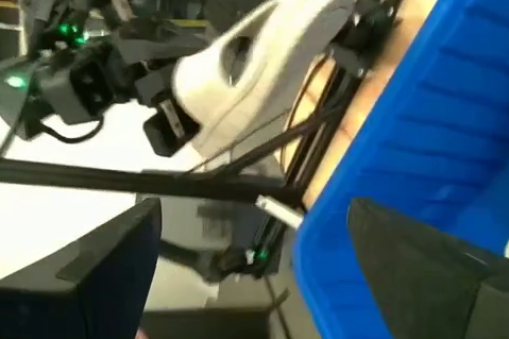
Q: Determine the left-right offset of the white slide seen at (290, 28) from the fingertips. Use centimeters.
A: Estimate: 3 cm right.
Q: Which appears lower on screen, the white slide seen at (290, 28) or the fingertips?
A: In the shot, the fingertips appear lower than the white slide seen at (290, 28).
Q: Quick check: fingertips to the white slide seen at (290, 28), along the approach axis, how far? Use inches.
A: 6 in.
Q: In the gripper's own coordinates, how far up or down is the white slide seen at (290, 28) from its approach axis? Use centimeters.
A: Go 5 cm up.
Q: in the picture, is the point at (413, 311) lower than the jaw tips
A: Yes.
